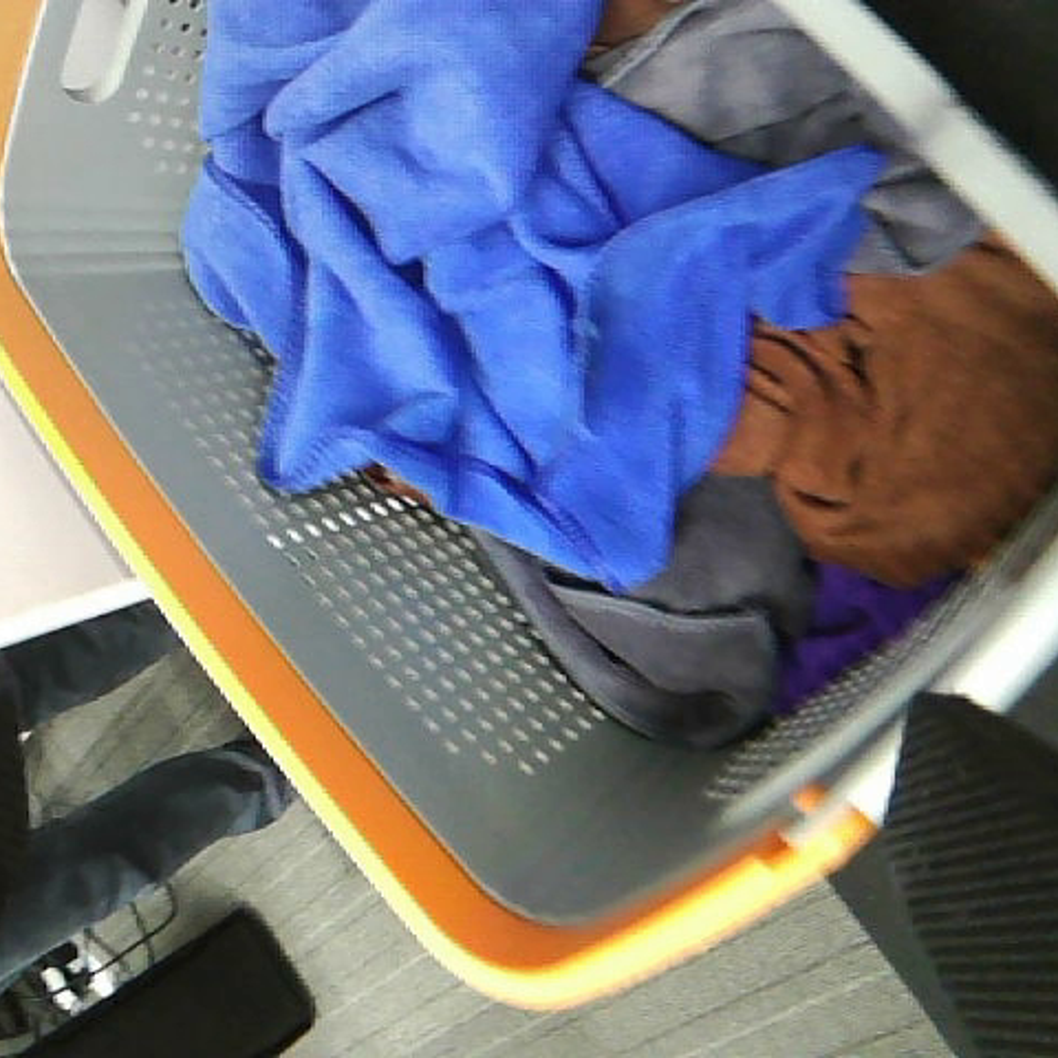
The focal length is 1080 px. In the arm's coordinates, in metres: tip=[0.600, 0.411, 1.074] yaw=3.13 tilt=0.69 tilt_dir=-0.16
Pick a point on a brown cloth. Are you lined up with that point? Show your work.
Brown cloth: at (935, 417)
Spot straight below the gripper: (1051, 398)
Offset right in the image ≈ -0.033 m
Offset up in the image ≈ -0.011 m
Image right, in the arm's axes = (cos(yaw), sin(yaw)) = (cos(3.13), sin(3.13)) = (-1.000, 0.012)
Image up, in the arm's axes = (-sin(yaw), cos(yaw)) = (-0.012, -1.000)
Move = offset right × image right + offset up × image up = -0.033 × (-1.000, 0.012) + (-0.011) × (-0.012, -1.000) = (0.033, 0.011) m
Target = tip + move = (0.600, 0.411) + (0.033, 0.011) = (0.633, 0.422) m
Length of the move = √(0.033² + 0.011²) = 0.035 m
Lined up (within 0.02 m)? 0.035 ≥ 0.02, so no
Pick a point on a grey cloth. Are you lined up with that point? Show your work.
Grey cloth: at (693, 640)
Spot straight below the gripper: (1051, 398)
Offset right in the image ≈ -0.094 m
Offset up in the image ≈ -0.096 m
Image right, in the arm's axes = (cos(yaw), sin(yaw)) = (cos(3.13), sin(3.13)) = (-1.000, 0.012)
Image up, in the arm's axes = (-sin(yaw), cos(yaw)) = (-0.012, -1.000)
Move = offset right × image right + offset up × image up = -0.094 × (-1.000, 0.012) + (-0.096) × (-0.012, -1.000) = (0.095, 0.095) m
Target = tip + move = (0.600, 0.411) + (0.095, 0.095) = (0.695, 0.506) m
Length of the move = √(0.095² + 0.095²) = 0.134 m
Lined up (within 0.02 m)? 0.134 ≥ 0.02, so no
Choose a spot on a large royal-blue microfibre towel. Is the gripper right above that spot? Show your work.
Large royal-blue microfibre towel: at (472, 267)
Spot straight below the gripper: (1051, 398)
Offset right in the image ≈ -0.194 m
Offset up in the image ≈ 0.030 m
Image right, in the arm's axes = (cos(yaw), sin(yaw)) = (cos(3.13), sin(3.13)) = (-1.000, 0.012)
Image up, in the arm's axes = (-sin(yaw), cos(yaw)) = (-0.012, -1.000)
Move = offset right × image right + offset up × image up = -0.194 × (-1.000, 0.012) + 0.030 × (-0.012, -1.000) = (0.194, -0.032) m
Target = tip + move = (0.600, 0.411) + (0.194, -0.032) = (0.794, 0.379) m
Length of the move = √(0.194² + (-0.032)²) = 0.197 m
Lined up (within 0.02 m)? 0.197 ≥ 0.02, so no
